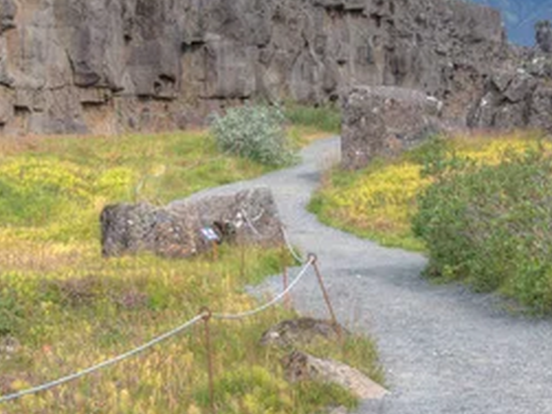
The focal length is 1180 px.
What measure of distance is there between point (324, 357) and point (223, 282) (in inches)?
224

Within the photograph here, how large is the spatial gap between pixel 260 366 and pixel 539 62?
27.6m

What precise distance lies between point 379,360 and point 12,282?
619 cm

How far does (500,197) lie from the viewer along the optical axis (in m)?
18.0

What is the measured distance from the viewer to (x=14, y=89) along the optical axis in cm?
4920

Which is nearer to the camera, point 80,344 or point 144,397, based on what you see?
point 144,397

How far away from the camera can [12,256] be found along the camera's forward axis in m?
20.8

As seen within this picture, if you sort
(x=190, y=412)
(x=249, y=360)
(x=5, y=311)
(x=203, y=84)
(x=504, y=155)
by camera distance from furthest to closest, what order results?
(x=203, y=84)
(x=504, y=155)
(x=5, y=311)
(x=249, y=360)
(x=190, y=412)

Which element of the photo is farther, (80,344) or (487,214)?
(487,214)

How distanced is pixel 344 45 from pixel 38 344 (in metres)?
59.2

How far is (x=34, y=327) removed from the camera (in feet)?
50.1

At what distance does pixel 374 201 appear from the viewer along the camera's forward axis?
28799 mm

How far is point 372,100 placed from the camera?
36.4 metres

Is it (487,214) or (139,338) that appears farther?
(487,214)

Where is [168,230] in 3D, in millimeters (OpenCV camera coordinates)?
(-1908, 408, 21608)

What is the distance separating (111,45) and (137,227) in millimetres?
33287

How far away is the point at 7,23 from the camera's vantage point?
48693 millimetres

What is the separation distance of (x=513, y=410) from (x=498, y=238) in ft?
21.3

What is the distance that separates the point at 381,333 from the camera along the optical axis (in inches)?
582

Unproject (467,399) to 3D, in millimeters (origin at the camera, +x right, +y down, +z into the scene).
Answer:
(1826, 1844, 11197)

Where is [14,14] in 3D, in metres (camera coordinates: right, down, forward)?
(-10.44, -7.77, 48.94)

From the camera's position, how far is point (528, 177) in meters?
18.4

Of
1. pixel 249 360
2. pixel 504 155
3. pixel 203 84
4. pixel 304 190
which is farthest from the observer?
pixel 203 84
